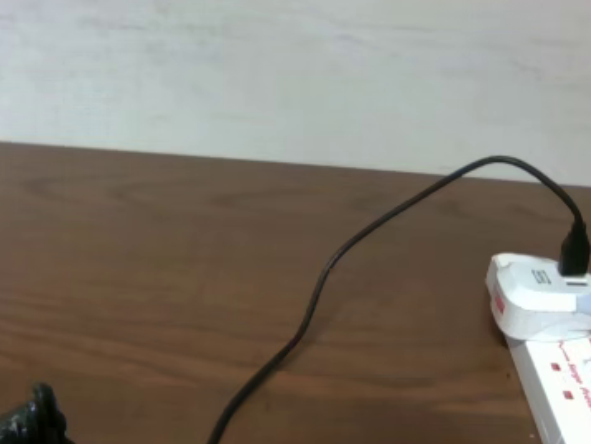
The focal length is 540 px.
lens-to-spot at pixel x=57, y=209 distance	51.7cm
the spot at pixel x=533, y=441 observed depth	28.7cm
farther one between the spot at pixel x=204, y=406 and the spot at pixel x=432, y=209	the spot at pixel x=432, y=209
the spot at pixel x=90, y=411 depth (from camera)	30.7cm
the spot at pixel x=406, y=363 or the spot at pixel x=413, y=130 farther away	the spot at pixel x=413, y=130
